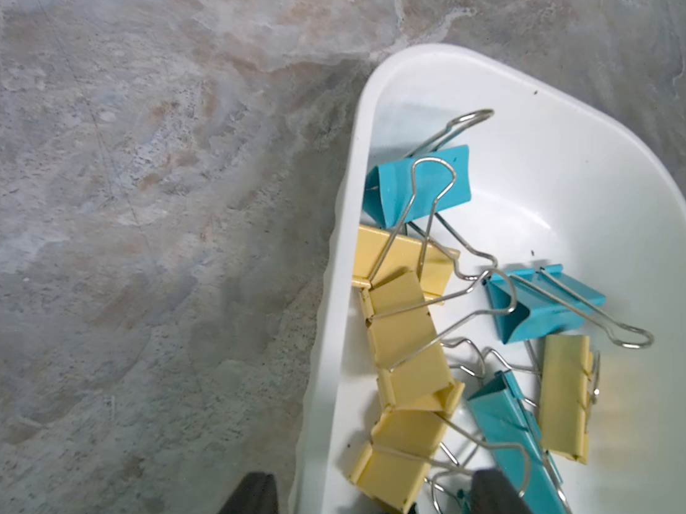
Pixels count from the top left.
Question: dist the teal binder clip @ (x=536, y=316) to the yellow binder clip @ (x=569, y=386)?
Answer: roughly 3.4 centimetres

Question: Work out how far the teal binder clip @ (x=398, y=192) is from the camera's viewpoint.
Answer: roughly 17.6 centimetres

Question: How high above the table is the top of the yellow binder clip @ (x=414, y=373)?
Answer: roughly 2.7 centimetres

